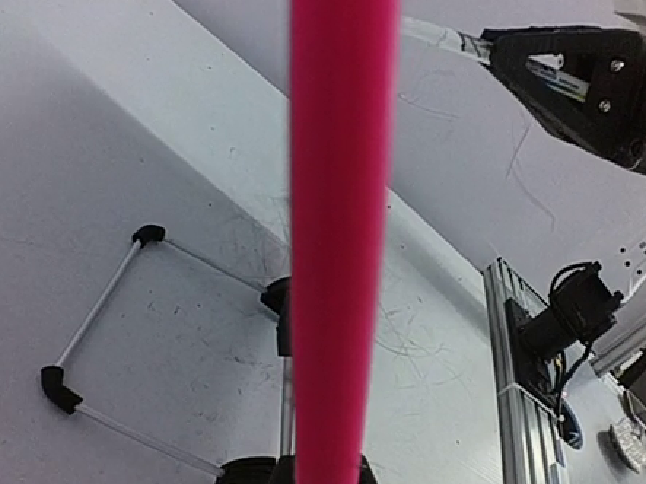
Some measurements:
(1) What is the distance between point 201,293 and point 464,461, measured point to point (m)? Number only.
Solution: 0.269
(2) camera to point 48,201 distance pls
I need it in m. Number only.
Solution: 0.287
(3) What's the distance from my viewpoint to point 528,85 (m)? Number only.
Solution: 0.216
